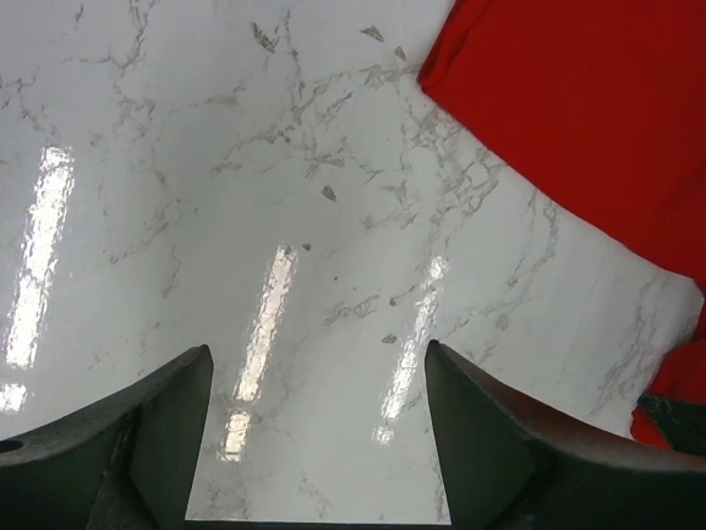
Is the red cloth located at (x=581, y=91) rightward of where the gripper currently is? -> yes
